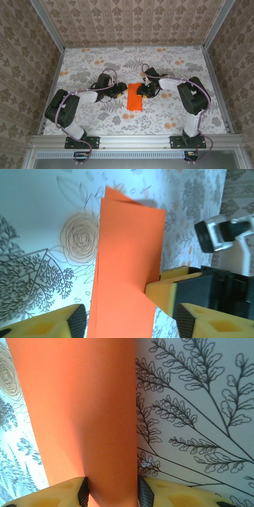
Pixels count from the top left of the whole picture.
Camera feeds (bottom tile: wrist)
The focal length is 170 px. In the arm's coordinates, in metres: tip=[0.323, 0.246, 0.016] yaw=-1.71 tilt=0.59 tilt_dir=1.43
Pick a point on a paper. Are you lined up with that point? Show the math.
Paper: pixel (81, 400)
Where the gripper would land: (115, 483)
Error right in the picture ≈ -0.020 m
Error up in the picture ≈ 0.044 m
Picture right, in the arm's axes = (cos(yaw), sin(yaw)) = (cos(-1.71), sin(-1.71)) = (-0.139, -0.990)
Picture up, in the arm's axes = (-sin(yaw), cos(yaw)) = (0.990, -0.139)
Move = error right × picture right + error up × picture up = -0.020 × (-0.139, -0.990) + 0.044 × (0.990, -0.139) = (0.046, 0.014) m
Target = tip + move = (0.323, 0.246) + (0.046, 0.014) = (0.369, 0.260) m
Length of the move = √(0.046² + 0.014²) = 0.048 m
Lined up (within 0.02 m)? 0.048 ≥ 0.02, so no
